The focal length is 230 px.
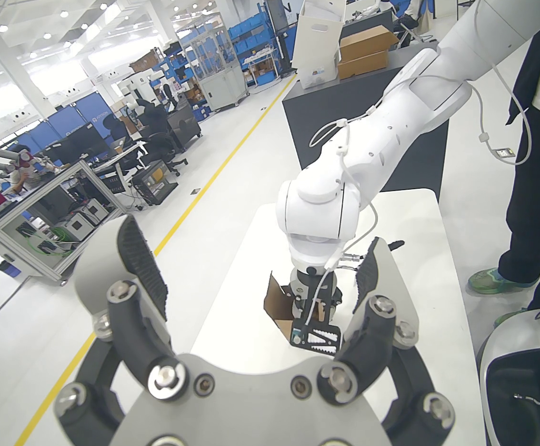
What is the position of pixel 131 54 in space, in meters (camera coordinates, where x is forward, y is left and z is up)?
(6.439, 4.245, 5.192)

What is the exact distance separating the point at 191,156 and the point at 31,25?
613.2 centimetres

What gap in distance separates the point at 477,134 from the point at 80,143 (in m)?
4.10

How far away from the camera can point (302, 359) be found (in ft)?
1.61

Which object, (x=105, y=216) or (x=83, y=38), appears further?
(x=83, y=38)

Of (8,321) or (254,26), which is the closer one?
(8,321)

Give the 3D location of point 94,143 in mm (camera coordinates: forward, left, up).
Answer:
(2538, 2125, 973)

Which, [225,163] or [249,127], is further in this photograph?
[249,127]

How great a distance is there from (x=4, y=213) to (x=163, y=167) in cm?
177.9

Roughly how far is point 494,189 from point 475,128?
841mm

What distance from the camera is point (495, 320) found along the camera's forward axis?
97.1 cm

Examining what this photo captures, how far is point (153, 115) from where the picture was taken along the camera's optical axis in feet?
11.59

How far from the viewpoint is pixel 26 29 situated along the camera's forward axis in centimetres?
462.1

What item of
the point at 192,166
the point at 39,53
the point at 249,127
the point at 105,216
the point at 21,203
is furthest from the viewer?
the point at 39,53

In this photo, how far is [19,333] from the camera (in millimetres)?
1901

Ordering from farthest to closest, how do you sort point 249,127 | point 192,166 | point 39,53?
point 39,53, point 249,127, point 192,166

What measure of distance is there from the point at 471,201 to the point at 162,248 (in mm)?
2432

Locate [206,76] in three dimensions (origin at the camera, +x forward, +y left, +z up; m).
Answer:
(5.664, 1.622, 3.761)

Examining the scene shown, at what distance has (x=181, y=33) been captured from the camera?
6554 mm

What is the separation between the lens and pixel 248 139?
3511 millimetres

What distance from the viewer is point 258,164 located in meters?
2.78

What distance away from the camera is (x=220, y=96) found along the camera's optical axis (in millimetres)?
5678

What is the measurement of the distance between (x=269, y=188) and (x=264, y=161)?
2.117 feet
